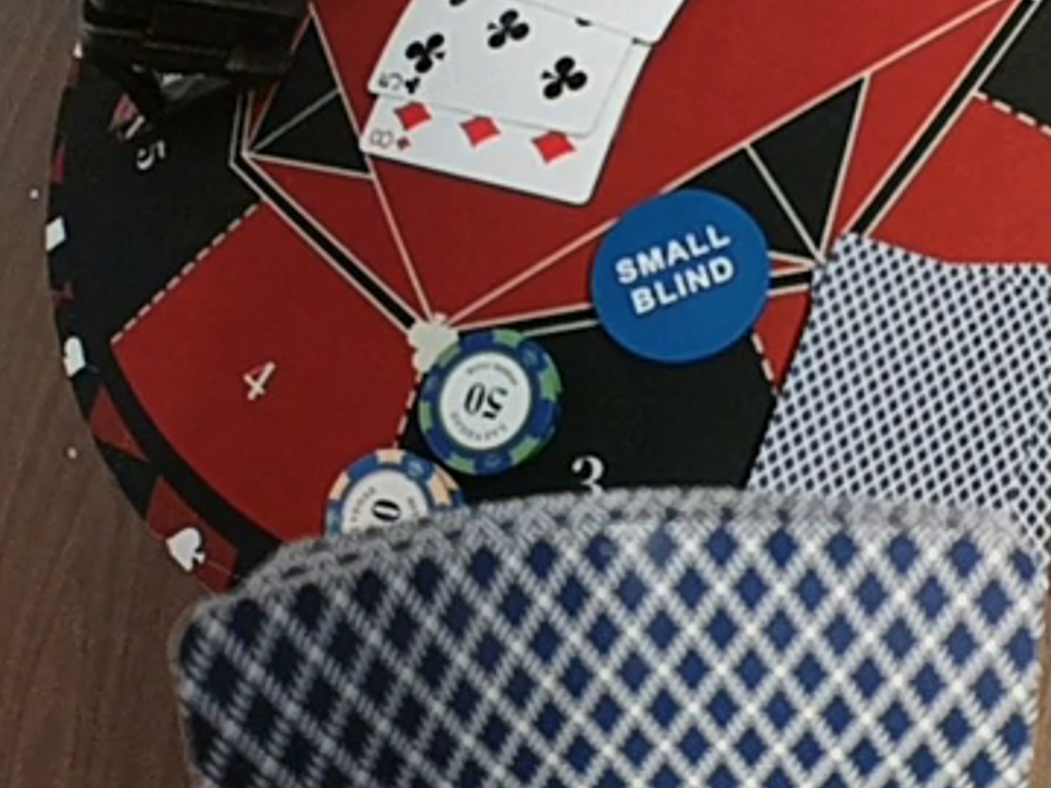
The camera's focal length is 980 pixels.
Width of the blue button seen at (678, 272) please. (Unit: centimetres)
5 cm
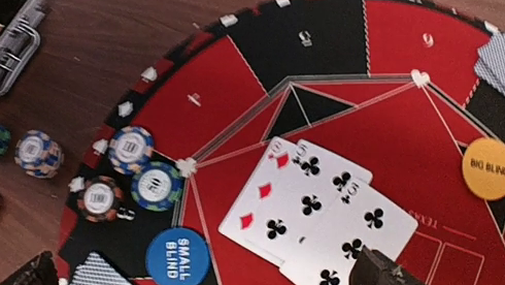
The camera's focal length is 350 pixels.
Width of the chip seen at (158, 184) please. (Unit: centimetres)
4 cm
